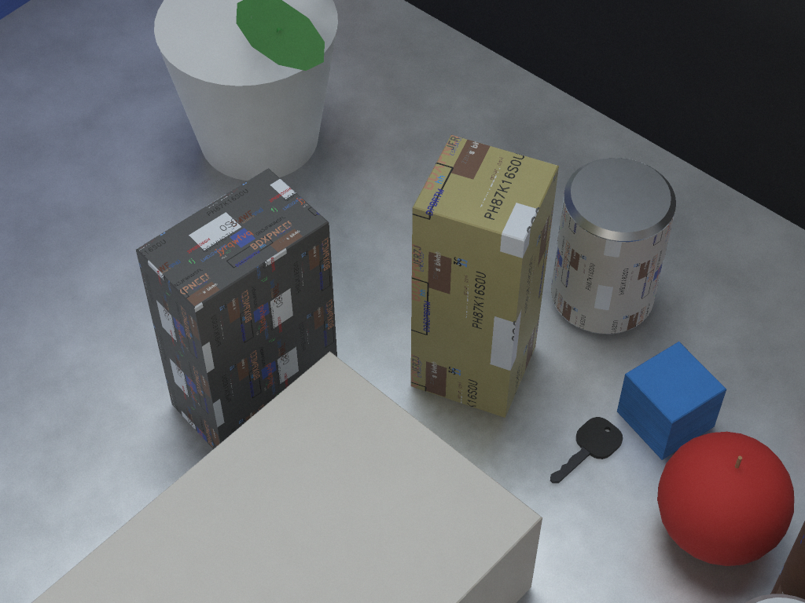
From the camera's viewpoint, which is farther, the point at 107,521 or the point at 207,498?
the point at 107,521

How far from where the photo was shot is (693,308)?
3.315ft

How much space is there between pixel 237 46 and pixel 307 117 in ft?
0.253

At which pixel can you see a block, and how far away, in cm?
(670,400), 90.7 cm

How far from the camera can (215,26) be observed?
1016 mm

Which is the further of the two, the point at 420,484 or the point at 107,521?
the point at 107,521

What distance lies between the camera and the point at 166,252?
2.708 ft

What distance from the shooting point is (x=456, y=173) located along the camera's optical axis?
0.836m

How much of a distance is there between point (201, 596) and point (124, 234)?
36.3 cm

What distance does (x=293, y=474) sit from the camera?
32.37 inches

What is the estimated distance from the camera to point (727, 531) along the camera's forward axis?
2.739ft

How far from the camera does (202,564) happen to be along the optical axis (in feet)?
2.581

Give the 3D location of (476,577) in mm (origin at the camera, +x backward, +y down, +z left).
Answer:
(-782, 153, -41)

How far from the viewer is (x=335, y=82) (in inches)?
45.36

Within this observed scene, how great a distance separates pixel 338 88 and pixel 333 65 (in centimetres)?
2.7

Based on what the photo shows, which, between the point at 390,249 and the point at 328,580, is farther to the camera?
the point at 390,249

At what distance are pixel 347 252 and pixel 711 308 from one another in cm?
26.8

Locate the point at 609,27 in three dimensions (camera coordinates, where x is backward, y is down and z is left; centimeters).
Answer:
(-129.7, -25.3, -19.1)
